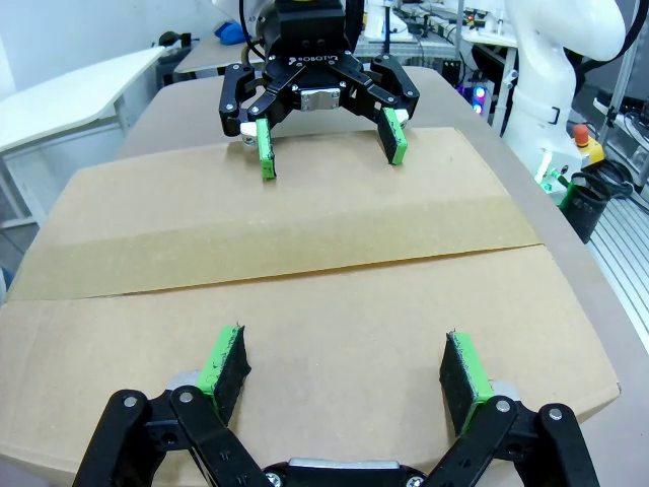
Operator: Please tell me the depth of the spot at (168,48) as seen from the camera.
Robot: 226.1 cm
Operator: Out of the spot at (631,317) and the spot at (531,119), which is closer in?
Robot: the spot at (631,317)
Operator: What's the depth to the spot at (578,209)?
Robot: 51.4 cm
